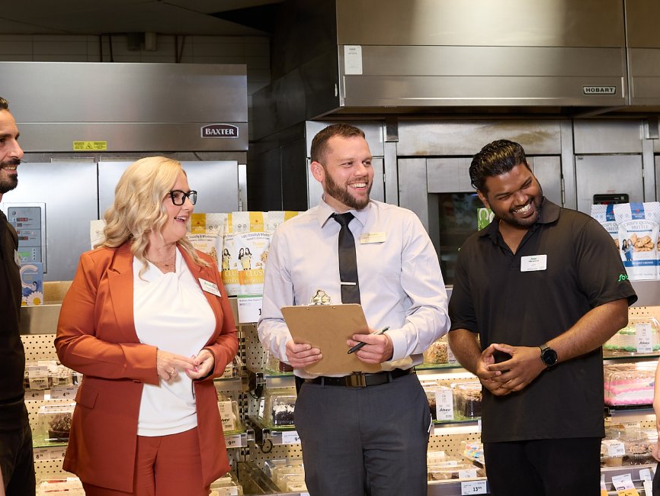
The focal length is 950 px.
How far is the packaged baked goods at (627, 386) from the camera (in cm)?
360.0
